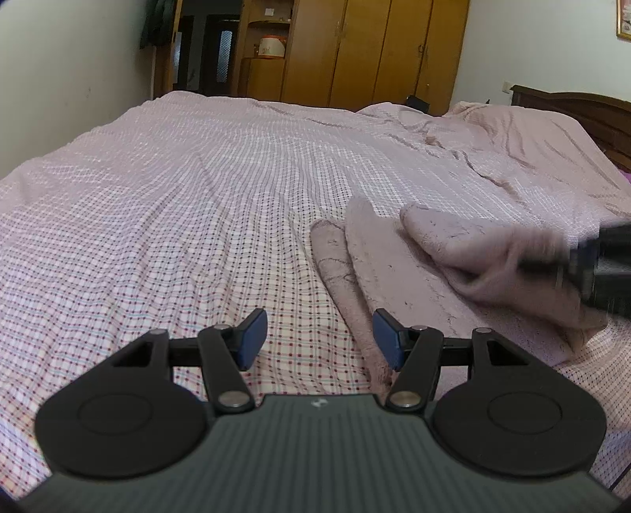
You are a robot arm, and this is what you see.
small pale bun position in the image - no small pale bun in this image
the point at (258, 181) z distance from camera - 38.8 cm
